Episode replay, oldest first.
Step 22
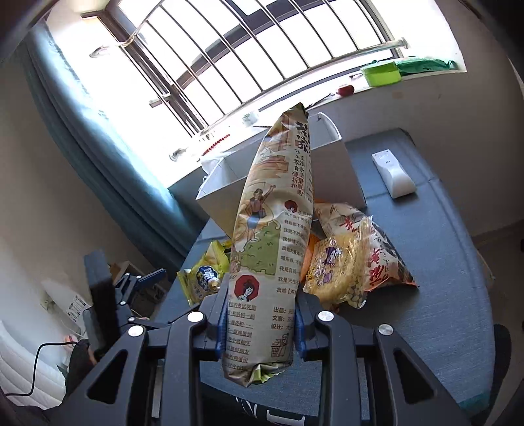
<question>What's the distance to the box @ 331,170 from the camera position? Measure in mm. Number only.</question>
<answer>259</answer>
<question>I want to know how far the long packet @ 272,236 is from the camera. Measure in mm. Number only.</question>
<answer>90</answer>
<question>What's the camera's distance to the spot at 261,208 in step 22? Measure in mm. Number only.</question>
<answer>96</answer>
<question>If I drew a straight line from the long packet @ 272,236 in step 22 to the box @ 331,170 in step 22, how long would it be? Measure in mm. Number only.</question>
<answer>210</answer>
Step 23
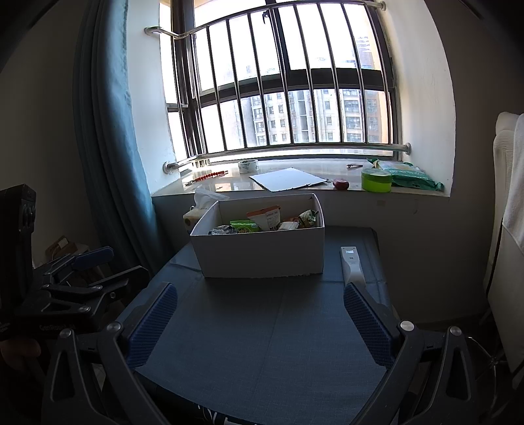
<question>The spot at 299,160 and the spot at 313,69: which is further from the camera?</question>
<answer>spot at 299,160</answer>
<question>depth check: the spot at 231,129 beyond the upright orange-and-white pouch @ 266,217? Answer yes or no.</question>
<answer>Yes.</answer>
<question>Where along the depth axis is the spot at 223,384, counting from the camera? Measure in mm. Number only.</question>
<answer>237</answer>
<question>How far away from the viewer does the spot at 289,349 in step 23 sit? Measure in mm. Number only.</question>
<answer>284</answer>
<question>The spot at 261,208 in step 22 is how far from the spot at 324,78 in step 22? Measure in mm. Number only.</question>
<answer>1008</answer>
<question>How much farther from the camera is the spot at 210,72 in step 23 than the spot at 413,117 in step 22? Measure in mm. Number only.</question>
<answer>575</answer>
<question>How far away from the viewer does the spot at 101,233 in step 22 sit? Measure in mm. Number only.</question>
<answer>883</answer>
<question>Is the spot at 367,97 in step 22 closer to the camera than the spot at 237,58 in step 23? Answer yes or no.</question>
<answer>Yes.</answer>
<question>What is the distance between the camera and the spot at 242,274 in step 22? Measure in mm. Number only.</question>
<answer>87</answer>
